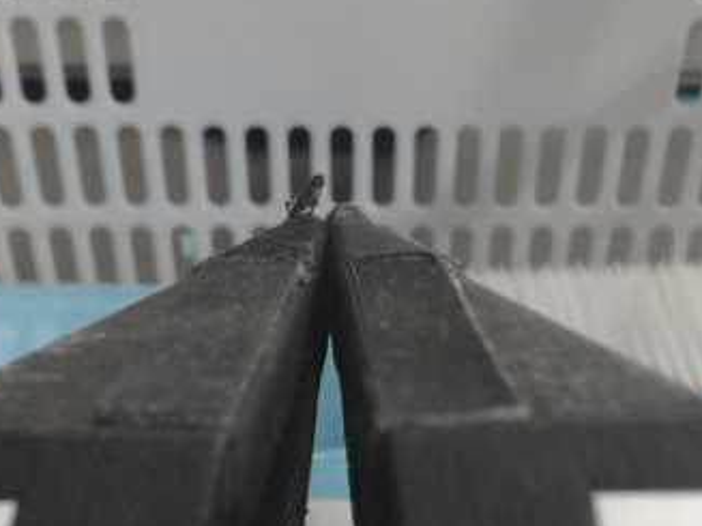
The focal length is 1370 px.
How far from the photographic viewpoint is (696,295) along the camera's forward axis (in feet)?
1.65

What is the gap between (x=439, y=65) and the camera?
17.79 inches

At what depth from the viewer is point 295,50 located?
44.4 centimetres

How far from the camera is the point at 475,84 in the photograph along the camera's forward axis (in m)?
0.46

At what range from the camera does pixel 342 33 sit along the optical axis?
1.446 ft

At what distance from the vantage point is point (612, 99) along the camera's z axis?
0.47 metres

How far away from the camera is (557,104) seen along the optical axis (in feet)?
1.53

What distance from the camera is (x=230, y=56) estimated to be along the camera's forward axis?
0.44m
